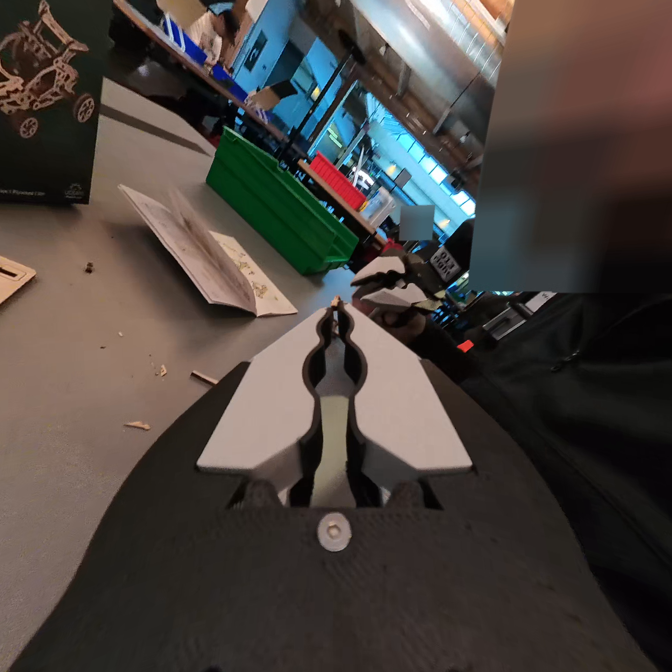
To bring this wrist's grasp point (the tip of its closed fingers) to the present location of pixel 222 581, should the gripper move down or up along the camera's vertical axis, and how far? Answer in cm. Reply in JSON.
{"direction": "down", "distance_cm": 5.3}

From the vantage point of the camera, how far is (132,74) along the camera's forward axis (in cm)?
215.8

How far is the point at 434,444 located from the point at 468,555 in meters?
0.024

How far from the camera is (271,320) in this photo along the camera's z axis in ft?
1.143

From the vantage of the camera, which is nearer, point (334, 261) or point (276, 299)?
point (276, 299)

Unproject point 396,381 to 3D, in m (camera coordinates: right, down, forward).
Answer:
(0.019, 0.014, 0.086)

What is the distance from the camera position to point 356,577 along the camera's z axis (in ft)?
0.144

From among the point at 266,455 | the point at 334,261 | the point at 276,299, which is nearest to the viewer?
the point at 266,455

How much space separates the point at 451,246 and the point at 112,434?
1.197ft

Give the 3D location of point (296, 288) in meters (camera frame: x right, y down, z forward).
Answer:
(-0.067, -0.081, 0.482)

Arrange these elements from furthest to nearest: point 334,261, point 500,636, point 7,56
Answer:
1. point 334,261
2. point 7,56
3. point 500,636

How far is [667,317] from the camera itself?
0.213 m

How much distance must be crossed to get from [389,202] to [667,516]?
1.973m

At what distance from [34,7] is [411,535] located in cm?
32.7

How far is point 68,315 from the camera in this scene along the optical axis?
182 millimetres

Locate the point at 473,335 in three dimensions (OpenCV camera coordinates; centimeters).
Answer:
(48.8, -0.1, 99.9)

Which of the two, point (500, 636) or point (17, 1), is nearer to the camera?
point (500, 636)

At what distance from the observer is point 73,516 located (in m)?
0.122

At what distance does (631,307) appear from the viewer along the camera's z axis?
0.777 ft

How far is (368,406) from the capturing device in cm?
7.8

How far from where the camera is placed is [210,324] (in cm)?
26.9

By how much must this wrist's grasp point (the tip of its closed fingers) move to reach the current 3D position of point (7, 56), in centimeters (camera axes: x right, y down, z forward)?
(-19.7, -15.2, 1.8)

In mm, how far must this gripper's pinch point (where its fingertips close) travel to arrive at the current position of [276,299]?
262

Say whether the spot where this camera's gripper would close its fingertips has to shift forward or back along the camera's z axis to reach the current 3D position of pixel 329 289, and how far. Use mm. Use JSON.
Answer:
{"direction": "forward", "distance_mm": 450}

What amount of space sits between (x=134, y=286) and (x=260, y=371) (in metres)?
0.215

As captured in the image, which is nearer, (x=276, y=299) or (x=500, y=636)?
(x=500, y=636)

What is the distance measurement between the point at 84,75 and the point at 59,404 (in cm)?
24.0
